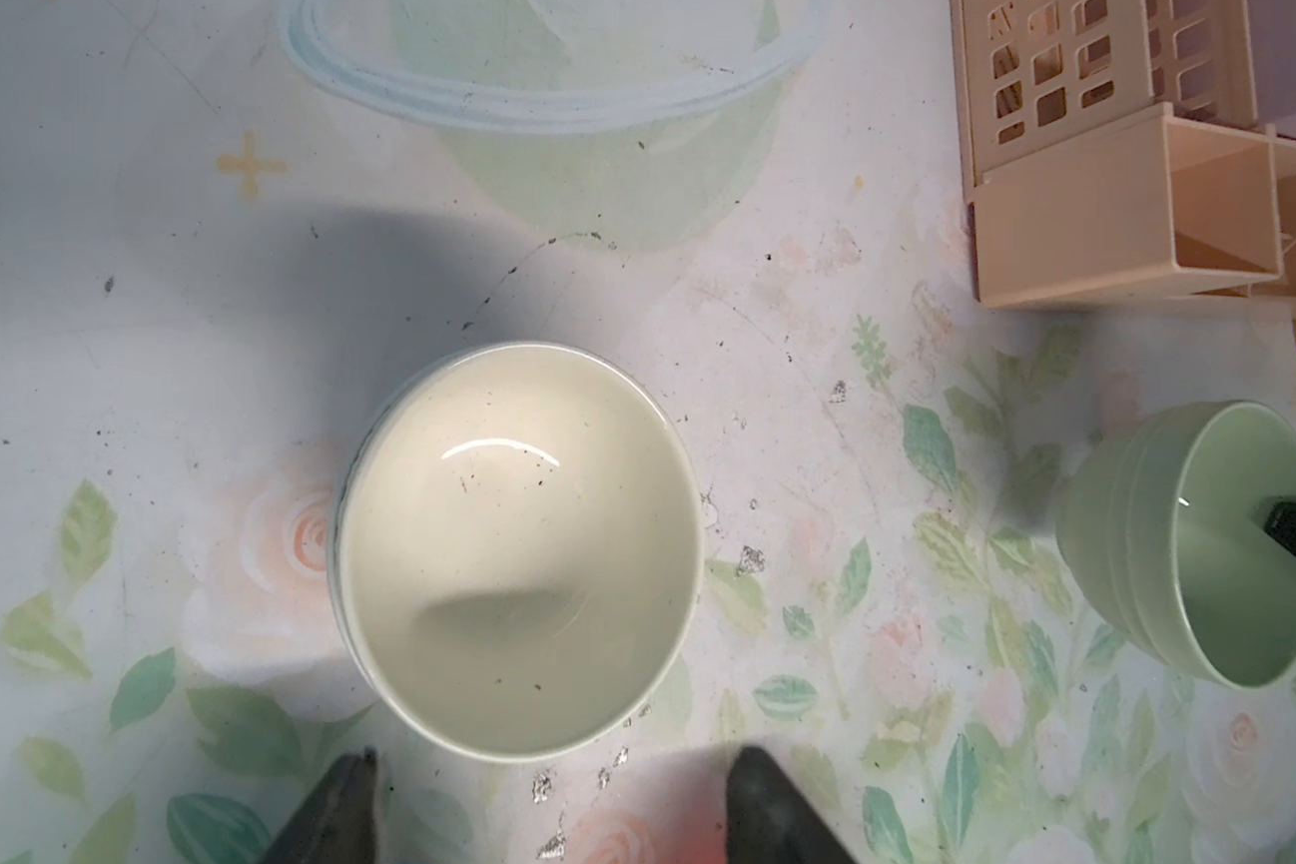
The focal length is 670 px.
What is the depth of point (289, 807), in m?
0.243
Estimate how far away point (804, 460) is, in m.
0.331
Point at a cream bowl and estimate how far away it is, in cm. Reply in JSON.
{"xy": [518, 547], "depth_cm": 26.2}
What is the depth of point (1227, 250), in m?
0.329
